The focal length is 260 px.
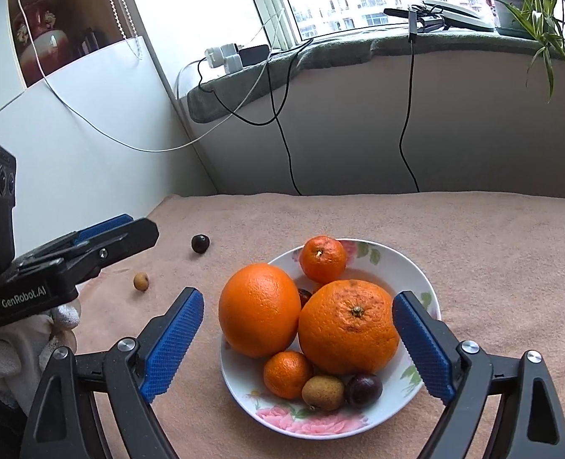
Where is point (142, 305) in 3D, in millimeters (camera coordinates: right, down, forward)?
(-198, 108, 318)

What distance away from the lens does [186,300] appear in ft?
0.333

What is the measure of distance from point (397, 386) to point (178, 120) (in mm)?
660

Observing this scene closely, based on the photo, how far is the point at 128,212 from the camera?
0.475 metres

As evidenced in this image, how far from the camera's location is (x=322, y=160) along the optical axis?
0.472 meters

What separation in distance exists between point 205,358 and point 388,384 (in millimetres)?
171

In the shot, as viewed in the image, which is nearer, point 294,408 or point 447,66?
point 294,408

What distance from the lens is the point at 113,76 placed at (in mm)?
384

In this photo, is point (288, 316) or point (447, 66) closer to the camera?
point (288, 316)

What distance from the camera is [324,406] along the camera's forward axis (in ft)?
0.455

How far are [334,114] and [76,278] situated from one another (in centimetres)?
42.1

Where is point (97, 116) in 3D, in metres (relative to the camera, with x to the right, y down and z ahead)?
(-0.370, -0.218, 0.379)

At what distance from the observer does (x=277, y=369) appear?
15.9 centimetres

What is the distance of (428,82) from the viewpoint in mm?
297

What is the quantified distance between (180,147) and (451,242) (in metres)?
0.591

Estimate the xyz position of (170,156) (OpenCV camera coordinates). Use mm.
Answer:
(-269, -171, 558)

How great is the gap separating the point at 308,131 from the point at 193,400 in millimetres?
440

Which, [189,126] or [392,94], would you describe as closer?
[392,94]

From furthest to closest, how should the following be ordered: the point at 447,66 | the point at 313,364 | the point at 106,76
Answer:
the point at 106,76 > the point at 447,66 > the point at 313,364

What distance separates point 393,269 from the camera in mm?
206

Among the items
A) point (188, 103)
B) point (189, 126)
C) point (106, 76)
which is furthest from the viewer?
point (189, 126)

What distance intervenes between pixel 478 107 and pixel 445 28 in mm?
245

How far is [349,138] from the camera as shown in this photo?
0.419 meters
